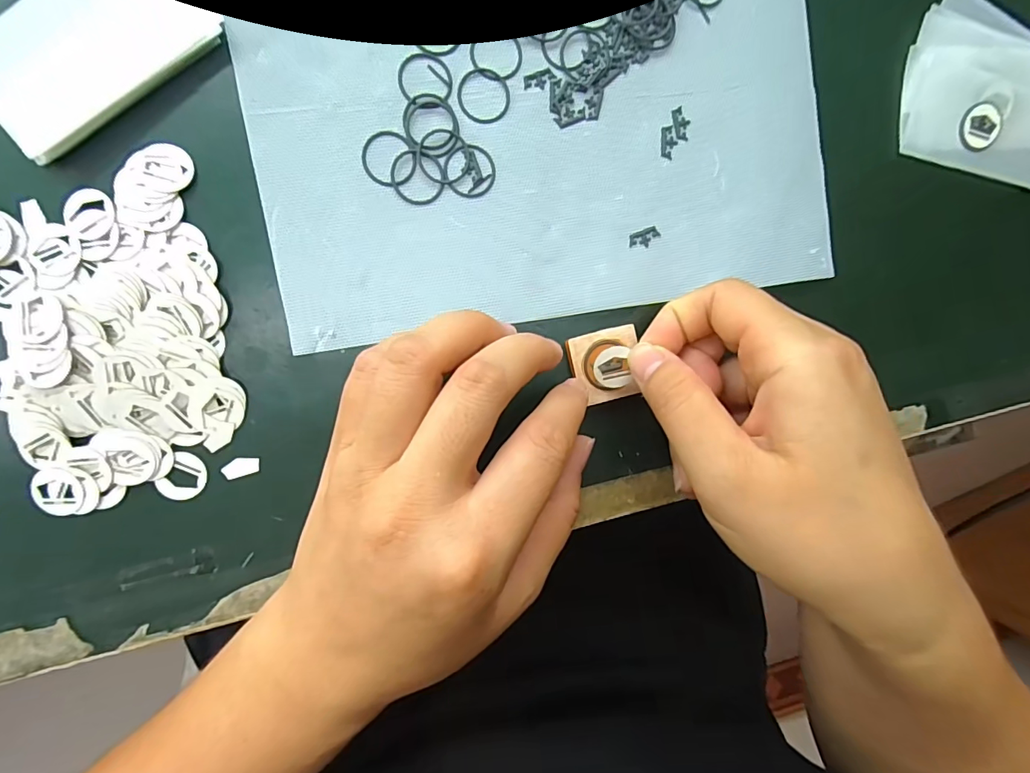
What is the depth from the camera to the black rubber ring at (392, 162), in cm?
18.4
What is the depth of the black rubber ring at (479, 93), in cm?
18.7
